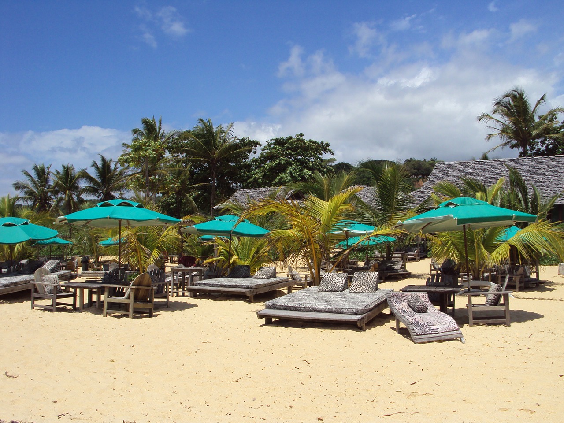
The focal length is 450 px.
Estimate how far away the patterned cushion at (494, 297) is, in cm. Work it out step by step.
Edges: (497, 284), (490, 306)
Actual span ≈ 40.3 cm
Apparent span = √((497 - 490)² + (306 - 284)²) = 23 px
Depth = focal length × actual span / apparent span = 450 × 40.3 / 23 = 788.5 cm
